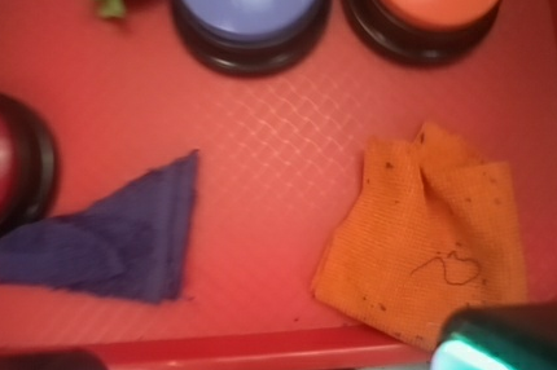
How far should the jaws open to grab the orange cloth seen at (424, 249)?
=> 85 millimeters
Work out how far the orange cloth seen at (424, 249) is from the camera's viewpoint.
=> 203 millimeters
